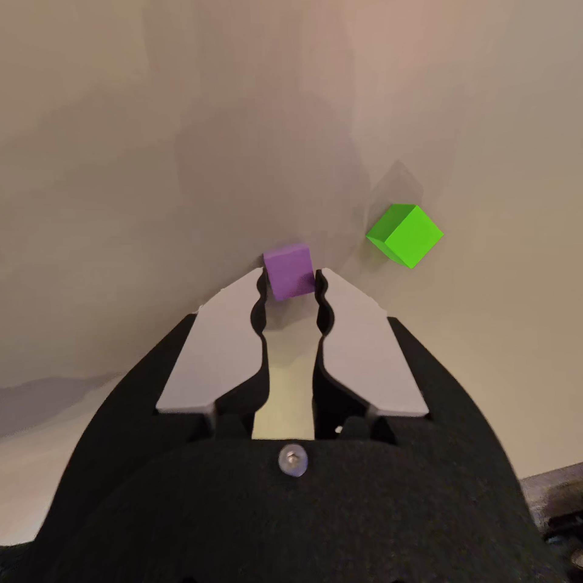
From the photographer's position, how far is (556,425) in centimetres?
25.0

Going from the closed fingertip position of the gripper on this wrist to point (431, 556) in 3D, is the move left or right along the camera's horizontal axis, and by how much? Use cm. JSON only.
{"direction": "right", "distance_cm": 2.1}

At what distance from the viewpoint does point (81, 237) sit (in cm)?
13.6

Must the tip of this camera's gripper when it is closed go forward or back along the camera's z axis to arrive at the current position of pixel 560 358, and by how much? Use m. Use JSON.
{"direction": "forward", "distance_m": 0.076}

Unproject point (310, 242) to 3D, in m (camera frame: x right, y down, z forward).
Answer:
(0.012, -0.031, 0.155)

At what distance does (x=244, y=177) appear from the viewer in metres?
0.138

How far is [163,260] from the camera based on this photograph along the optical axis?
146 mm

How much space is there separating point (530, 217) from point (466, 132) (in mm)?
78

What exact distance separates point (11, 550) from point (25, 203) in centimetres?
27.0

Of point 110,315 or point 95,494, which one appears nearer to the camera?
point 95,494

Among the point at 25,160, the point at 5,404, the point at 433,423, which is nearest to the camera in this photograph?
the point at 433,423

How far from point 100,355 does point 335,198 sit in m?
0.181

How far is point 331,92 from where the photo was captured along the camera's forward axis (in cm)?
13.0

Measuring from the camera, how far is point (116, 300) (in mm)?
150

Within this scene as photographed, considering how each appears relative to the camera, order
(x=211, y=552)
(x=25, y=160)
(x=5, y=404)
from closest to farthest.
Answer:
1. (x=211, y=552)
2. (x=25, y=160)
3. (x=5, y=404)

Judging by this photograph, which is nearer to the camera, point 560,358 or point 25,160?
point 25,160

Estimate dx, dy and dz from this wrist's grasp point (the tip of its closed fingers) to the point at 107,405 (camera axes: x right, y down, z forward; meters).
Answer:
(-0.047, 0.039, -0.081)

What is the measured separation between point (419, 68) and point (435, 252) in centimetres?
10.5

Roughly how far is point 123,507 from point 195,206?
13.2cm

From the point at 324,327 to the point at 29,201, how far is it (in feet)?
0.538

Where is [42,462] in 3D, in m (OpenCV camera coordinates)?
(-0.184, 0.126, 0.180)

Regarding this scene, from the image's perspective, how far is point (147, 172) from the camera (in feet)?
0.428

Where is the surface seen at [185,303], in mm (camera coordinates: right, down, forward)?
(-68, 7, 157)

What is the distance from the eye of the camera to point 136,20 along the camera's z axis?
0.110 m

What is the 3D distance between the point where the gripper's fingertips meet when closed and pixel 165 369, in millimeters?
87

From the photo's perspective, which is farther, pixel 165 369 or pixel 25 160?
pixel 25 160

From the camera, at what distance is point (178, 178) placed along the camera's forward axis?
13.3 cm
